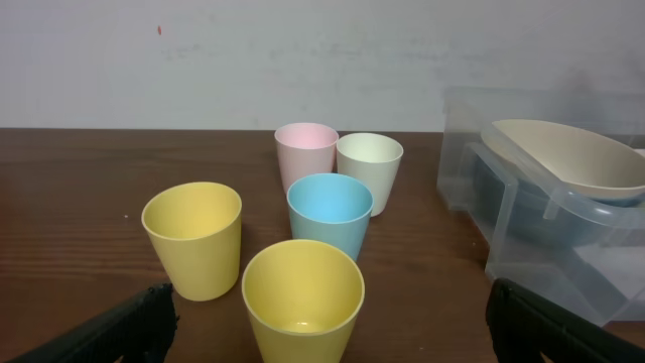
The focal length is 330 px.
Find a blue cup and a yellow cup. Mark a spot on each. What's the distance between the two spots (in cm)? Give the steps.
Blue cup: at (330, 200), depth: about 32.2 cm
Yellow cup: at (191, 220), depth: about 29.4 cm
Difference across the image: about 12.6 cm
Depth difference = 32.2 - 29.4 = 2.8 cm
Total distance = sqrt(difference across the image^2 + depth difference^2) = sqrt(12.6^2 + 2.8^2) = 12.9 cm
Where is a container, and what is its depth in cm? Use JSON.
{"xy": [565, 240], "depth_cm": 23.7}
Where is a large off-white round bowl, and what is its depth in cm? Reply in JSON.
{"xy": [595, 162], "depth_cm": 39.5}
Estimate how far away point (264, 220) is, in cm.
38.6
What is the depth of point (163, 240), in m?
0.231
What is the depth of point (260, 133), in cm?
58.9
